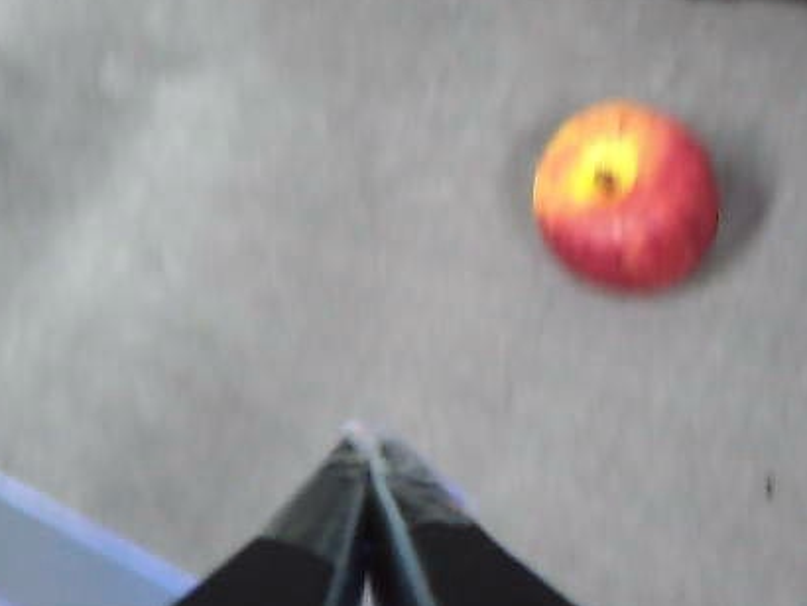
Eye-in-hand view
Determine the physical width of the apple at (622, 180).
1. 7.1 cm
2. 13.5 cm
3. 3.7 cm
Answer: 1
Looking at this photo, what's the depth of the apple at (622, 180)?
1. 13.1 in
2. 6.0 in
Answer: 1
